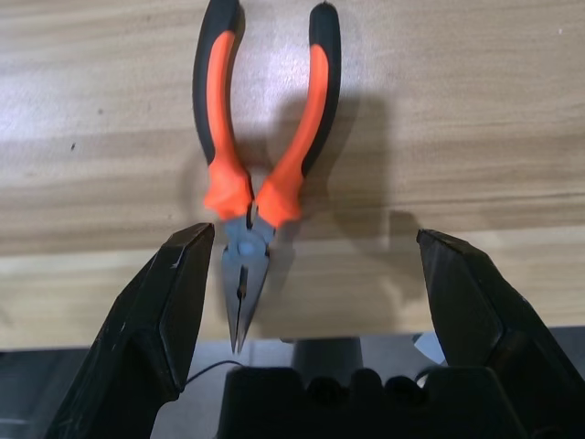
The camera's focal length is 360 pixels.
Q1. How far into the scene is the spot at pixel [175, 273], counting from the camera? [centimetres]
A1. 9 cm

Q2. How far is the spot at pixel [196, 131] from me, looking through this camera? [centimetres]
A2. 16 cm

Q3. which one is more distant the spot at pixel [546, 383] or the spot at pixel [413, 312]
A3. the spot at pixel [413, 312]

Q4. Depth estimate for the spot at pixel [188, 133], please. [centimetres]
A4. 17 cm

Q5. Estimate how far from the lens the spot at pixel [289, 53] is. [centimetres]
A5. 16 cm

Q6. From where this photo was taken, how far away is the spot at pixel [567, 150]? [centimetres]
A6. 16 cm

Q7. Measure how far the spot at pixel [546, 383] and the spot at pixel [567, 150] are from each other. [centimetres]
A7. 14 cm

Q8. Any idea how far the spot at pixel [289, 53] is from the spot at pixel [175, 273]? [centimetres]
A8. 11 cm

